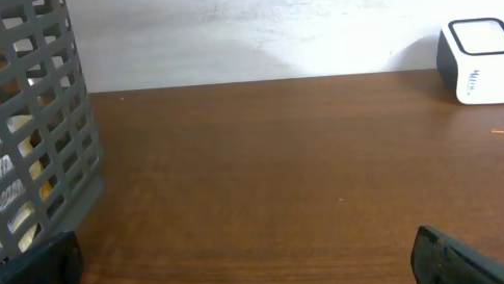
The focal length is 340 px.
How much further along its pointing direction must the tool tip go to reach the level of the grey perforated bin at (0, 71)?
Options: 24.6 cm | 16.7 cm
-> 16.7 cm
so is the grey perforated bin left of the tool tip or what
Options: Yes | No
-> Yes
